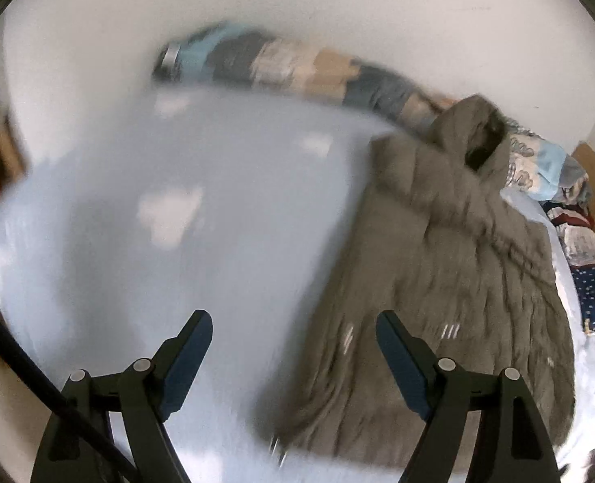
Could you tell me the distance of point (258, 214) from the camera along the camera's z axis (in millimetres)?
306

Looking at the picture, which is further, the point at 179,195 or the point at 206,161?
the point at 206,161

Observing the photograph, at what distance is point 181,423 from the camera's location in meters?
0.148

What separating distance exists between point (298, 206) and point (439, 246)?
190 mm

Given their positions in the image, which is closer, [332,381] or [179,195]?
[332,381]

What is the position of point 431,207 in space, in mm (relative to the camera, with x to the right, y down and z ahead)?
(176, -46, 295)

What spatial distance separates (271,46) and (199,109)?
397 mm

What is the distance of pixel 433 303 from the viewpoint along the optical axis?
0.749 feet

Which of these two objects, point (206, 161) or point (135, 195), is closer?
point (135, 195)

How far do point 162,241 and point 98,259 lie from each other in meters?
0.087

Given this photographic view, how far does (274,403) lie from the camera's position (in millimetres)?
175

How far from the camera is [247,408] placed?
0.170m

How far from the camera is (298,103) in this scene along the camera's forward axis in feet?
1.907

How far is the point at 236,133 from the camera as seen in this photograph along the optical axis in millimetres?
428

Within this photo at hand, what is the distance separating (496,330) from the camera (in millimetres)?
216

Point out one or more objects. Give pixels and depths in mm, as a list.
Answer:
- jacket (451, 283): 248 mm
- bed (215, 235): 275 mm

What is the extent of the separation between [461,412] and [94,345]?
0.274 meters

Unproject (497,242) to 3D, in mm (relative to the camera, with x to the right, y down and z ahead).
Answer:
(298, -1, 286)
